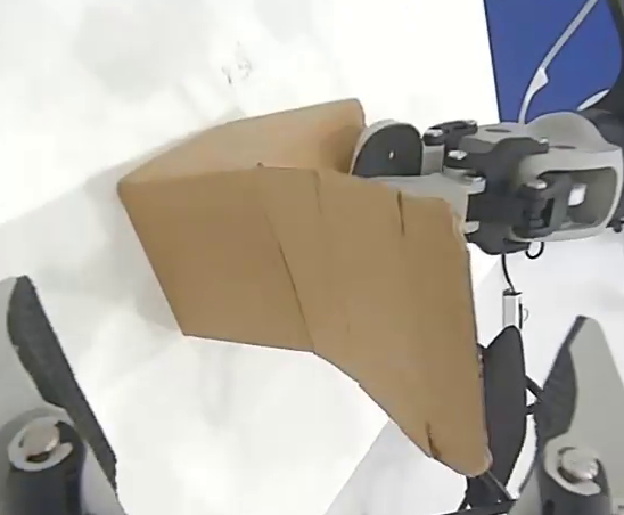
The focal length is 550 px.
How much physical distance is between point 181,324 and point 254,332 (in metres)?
0.048

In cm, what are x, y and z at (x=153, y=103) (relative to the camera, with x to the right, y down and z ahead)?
(-7.3, -7.1, 25.7)

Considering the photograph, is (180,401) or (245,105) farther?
(245,105)

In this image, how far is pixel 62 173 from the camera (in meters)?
0.220

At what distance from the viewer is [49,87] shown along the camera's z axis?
8.53 inches

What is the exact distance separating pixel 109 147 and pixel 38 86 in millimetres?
36

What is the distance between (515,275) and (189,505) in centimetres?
288.0

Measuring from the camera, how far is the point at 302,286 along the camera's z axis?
0.198 m

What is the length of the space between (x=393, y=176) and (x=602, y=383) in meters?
0.141

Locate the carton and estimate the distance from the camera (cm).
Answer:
(196, 239), 22.5 cm

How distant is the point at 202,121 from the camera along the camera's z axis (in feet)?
0.925

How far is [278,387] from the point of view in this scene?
1.071 ft

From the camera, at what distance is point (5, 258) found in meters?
0.200

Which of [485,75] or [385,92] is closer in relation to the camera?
[385,92]

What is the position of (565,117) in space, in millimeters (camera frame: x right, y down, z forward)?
(119, -65, 259)

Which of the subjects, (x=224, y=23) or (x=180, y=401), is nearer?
(x=180, y=401)

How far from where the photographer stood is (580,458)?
82 millimetres

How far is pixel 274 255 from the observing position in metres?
0.200
